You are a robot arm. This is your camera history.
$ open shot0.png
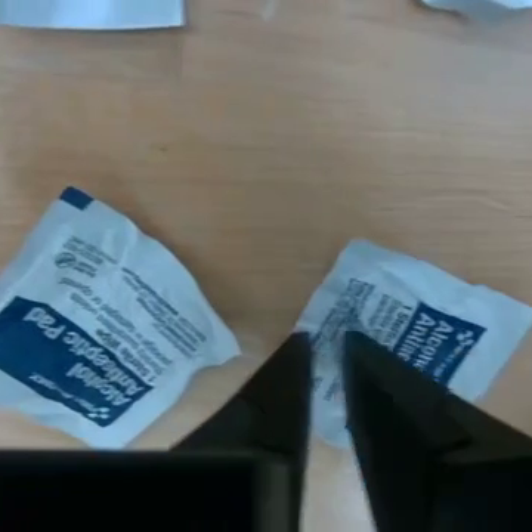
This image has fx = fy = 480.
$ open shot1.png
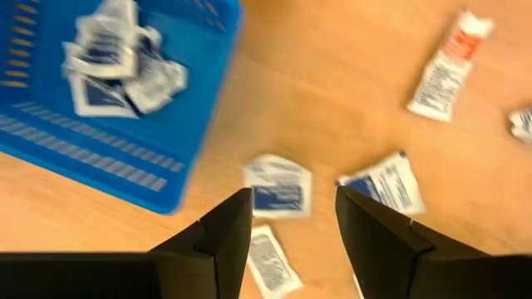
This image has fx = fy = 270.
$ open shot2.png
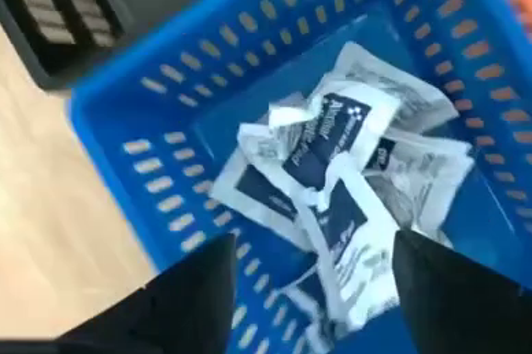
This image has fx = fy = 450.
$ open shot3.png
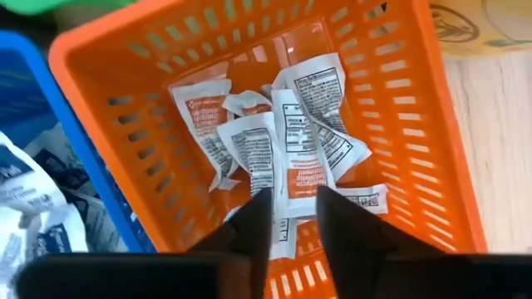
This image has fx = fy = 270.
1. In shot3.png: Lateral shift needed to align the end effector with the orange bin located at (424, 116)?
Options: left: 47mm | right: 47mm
right: 47mm
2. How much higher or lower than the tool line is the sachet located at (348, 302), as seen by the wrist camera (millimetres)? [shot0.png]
up: 11mm
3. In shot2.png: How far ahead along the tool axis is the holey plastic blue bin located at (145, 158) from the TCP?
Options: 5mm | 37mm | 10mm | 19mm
37mm
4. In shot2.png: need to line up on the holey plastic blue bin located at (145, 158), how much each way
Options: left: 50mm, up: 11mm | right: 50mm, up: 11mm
left: 50mm, up: 11mm
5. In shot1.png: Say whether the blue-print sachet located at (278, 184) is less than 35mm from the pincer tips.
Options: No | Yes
No
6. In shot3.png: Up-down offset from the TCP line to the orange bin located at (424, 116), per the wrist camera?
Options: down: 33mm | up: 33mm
up: 33mm
